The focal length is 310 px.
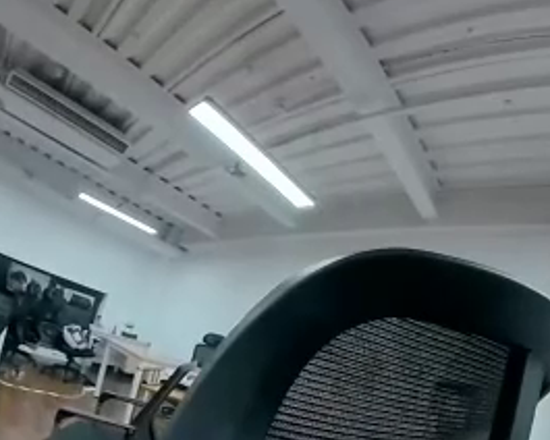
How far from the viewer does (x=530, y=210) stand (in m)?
2.10

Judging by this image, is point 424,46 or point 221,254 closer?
point 424,46

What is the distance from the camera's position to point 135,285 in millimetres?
4934

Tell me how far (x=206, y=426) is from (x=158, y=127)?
2980mm

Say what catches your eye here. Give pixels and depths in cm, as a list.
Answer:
- backrest (405,387): 12.9 cm

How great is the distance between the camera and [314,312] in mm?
129

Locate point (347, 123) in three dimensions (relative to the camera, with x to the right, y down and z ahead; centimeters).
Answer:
(48.6, -68.5, 218.7)

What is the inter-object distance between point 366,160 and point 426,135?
2.047ft

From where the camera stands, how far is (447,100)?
1650 mm

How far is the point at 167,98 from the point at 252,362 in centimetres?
296.9

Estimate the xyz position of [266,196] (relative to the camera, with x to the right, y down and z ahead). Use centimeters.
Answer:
(-8.9, -25.7, 344.6)

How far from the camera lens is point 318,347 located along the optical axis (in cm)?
13.0

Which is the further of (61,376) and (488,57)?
(61,376)

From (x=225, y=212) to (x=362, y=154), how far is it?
256.4cm

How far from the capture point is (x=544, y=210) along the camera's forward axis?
2017 mm

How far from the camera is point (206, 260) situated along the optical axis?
4929mm

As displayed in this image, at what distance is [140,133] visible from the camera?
3.44 meters

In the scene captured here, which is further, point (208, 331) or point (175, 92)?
point (208, 331)
